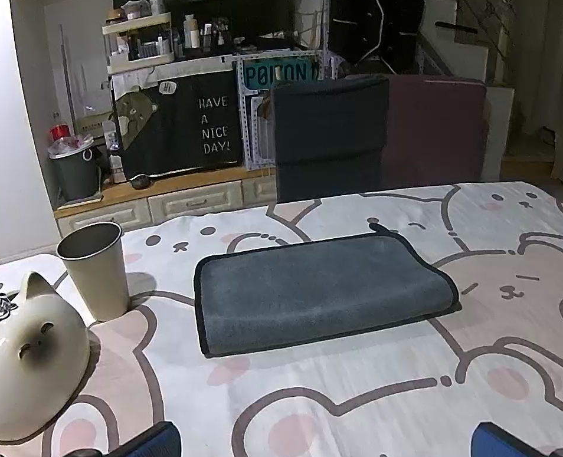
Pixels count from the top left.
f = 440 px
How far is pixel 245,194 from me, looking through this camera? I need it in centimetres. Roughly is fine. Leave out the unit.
228
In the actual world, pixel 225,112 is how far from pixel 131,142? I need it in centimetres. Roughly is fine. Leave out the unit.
49
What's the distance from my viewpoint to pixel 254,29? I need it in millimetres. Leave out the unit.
2281
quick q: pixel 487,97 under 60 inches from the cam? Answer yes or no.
no
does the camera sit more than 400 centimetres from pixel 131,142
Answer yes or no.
no
